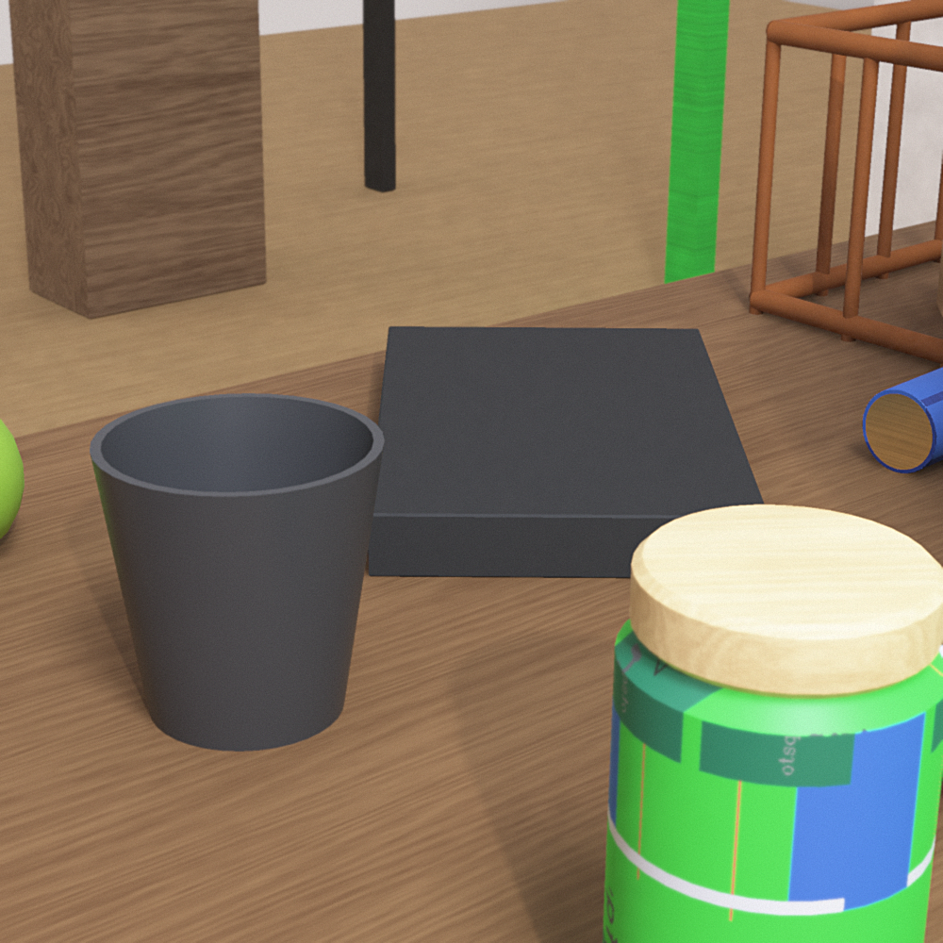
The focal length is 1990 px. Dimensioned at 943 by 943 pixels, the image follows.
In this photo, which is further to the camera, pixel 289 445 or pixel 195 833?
pixel 289 445

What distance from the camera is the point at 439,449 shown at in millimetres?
713

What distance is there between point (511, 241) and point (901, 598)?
323.9 centimetres

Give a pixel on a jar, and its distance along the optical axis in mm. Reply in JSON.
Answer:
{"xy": [775, 733], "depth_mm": 360}

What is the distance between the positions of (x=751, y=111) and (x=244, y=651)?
432.4 cm

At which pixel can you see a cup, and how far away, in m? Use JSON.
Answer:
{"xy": [240, 562], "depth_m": 0.525}

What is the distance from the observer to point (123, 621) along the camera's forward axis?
632 mm

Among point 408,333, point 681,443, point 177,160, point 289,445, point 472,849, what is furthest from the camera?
point 177,160

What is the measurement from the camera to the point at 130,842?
20.14 inches

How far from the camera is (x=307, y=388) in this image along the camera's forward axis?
2.772 ft

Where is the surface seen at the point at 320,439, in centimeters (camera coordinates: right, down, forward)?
(-4.4, -0.9, 58.4)

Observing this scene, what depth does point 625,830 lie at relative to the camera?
39.0 cm

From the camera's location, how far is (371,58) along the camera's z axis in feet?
12.588

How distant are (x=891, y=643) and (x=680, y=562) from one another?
4.4cm

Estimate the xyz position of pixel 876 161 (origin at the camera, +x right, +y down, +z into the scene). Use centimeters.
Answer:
(39.5, -30.2, 194.6)

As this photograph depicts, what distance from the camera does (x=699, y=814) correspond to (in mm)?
372

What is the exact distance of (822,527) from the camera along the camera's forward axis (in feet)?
1.306

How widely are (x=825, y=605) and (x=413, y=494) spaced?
12.63 inches

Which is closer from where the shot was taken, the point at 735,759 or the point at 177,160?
the point at 735,759
